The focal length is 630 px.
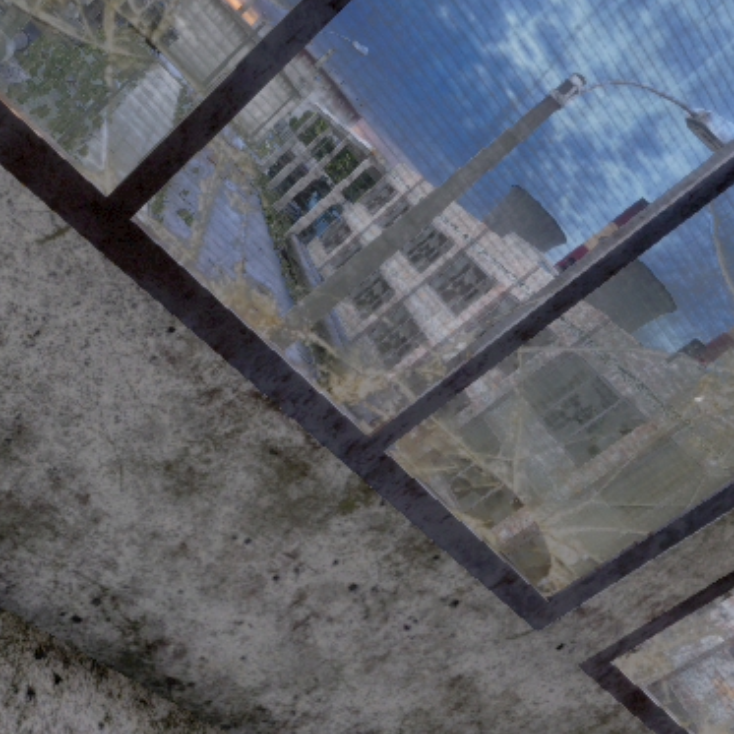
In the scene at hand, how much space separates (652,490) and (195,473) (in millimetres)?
52805

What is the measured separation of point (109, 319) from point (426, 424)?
97.5 ft

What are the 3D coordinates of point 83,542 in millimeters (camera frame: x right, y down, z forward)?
(-618, 378, 1324)

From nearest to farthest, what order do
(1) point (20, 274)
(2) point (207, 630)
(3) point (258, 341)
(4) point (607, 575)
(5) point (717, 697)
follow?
(1) point (20, 274), (3) point (258, 341), (2) point (207, 630), (4) point (607, 575), (5) point (717, 697)

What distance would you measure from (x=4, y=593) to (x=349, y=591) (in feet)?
2.59

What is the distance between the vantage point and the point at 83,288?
104cm

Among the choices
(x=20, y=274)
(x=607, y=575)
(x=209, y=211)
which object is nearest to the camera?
(x=20, y=274)

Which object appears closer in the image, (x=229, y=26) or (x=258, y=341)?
(x=258, y=341)

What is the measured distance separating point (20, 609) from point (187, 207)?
26.5m

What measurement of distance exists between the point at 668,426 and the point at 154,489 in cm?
1782

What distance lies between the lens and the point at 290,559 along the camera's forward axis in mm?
1483

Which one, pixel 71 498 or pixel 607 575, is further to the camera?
pixel 607 575

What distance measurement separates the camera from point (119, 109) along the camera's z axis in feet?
90.2

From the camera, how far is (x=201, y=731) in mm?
1679

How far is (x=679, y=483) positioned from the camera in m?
28.1

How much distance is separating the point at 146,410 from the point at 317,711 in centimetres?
106

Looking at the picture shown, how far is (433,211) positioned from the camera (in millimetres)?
8935

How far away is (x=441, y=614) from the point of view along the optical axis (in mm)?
1689

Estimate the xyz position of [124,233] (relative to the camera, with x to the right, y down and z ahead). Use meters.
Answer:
(-0.42, -0.23, 1.01)

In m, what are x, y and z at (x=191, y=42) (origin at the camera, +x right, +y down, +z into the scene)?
(-19.29, -35.90, 64.37)

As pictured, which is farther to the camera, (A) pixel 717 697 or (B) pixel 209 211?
(B) pixel 209 211

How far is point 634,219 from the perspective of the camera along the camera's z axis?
1.27 meters

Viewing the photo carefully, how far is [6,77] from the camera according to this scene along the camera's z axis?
17.6 metres
